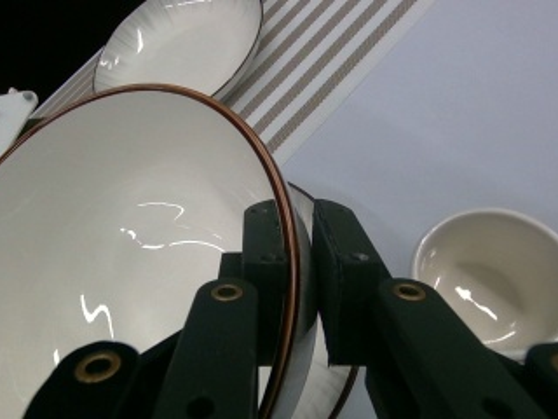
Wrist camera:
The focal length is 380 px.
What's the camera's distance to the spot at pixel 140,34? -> Approximately 0.397 meters.
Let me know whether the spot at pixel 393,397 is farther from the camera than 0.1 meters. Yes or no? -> No.
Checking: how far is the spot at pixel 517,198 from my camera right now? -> Approximately 0.230 meters.
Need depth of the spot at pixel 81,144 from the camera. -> Approximately 0.155 meters.
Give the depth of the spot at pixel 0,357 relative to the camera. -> Approximately 0.159 meters.
